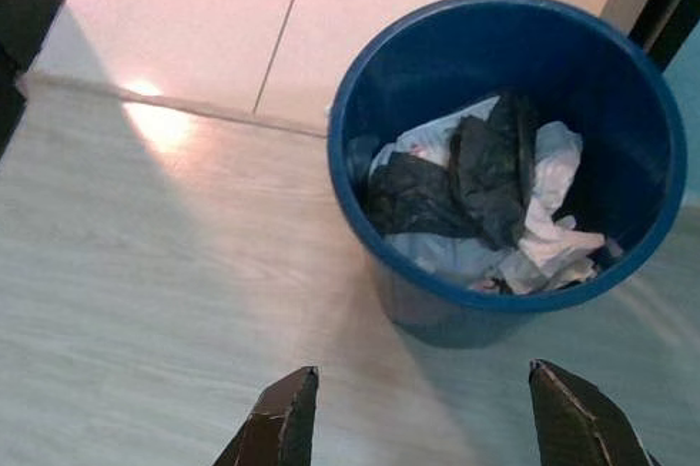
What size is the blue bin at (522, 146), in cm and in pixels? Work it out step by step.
Actual span ~ 30.2 cm
Endpoints: (347, 218), (668, 88)
Span in the image = sqrt((668 - 347)**2 + (218 - 88)**2) = 346 px
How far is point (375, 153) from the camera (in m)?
0.618
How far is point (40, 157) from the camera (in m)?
0.839
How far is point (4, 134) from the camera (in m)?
0.836
